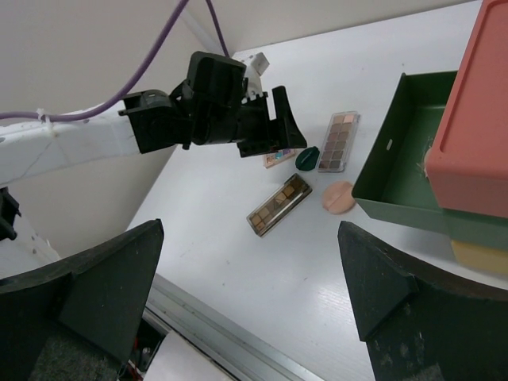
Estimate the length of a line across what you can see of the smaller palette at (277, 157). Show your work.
Real size ≈ 7.2 cm
Edges: (263, 162), (295, 151)
Size in pixels = sqrt((295 - 263)^2 + (162 - 151)^2) = 34 px
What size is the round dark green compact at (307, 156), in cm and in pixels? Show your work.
Real size ≈ 5.0 cm
Edges: (303, 171), (310, 146)
Size in pixels = sqrt((310 - 303)^2 + (171 - 146)^2) = 26 px
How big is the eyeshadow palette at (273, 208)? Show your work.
Real size ≈ 12.7 cm
Edges: (253, 228), (304, 181)
Size in pixels = sqrt((304 - 253)^2 + (228 - 181)^2) = 69 px
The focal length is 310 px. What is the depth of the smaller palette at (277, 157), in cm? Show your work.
Distance from the camera = focal length * real size / size in pixels = 310 * 7.2 / 34 = 65.6 cm
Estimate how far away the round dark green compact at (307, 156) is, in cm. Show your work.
Distance from the camera = focal length * real size / size in pixels = 310 * 5.0 / 26 = 59.6 cm
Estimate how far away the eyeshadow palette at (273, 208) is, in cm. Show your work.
Distance from the camera = focal length * real size / size in pixels = 310 * 12.7 / 69 = 57.1 cm
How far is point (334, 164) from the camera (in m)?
0.55
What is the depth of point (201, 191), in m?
0.73
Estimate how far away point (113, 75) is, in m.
0.82
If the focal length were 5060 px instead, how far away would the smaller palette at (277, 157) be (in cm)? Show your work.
Distance from the camera = focal length * real size / size in pixels = 5060 * 7.2 / 34 = 1071.5 cm
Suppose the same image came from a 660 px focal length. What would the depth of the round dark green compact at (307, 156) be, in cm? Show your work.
Distance from the camera = focal length * real size / size in pixels = 660 * 5.0 / 26 = 126.9 cm
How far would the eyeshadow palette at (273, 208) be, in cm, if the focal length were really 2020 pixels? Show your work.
Distance from the camera = focal length * real size / size in pixels = 2020 * 12.7 / 69 = 371.8 cm
